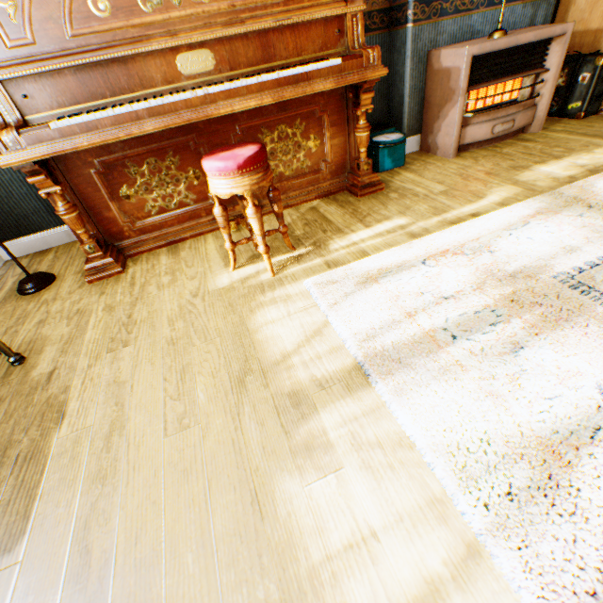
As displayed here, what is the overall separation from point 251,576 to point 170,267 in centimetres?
201

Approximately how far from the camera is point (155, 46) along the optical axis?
1.83 m

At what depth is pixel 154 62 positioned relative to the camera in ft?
6.24

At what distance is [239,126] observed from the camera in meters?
2.34

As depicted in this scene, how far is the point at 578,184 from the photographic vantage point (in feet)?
7.30

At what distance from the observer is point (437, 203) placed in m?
2.42

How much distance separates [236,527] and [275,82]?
2385 mm

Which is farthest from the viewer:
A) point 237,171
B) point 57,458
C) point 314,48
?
point 314,48

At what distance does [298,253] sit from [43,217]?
258 cm

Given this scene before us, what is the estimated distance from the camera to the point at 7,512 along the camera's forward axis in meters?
1.11

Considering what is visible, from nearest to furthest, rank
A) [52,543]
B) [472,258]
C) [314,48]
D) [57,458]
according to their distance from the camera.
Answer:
[52,543]
[57,458]
[472,258]
[314,48]

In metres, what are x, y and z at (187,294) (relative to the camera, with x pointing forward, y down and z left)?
(2.01, -0.05, 0.76)

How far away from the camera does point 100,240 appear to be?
7.66ft

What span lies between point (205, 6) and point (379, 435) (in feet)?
8.47

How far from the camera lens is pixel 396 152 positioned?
3.07m

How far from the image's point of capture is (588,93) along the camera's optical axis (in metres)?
3.22

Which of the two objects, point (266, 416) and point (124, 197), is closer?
point (266, 416)

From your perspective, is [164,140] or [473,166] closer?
[164,140]

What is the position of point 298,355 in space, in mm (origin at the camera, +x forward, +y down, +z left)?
(1456, 262, 16)

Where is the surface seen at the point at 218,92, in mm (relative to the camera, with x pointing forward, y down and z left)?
(1901, -1316, 526)

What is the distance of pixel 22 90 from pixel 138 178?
0.73m

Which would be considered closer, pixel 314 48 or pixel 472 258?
pixel 472 258

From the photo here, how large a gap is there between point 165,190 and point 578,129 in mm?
4202
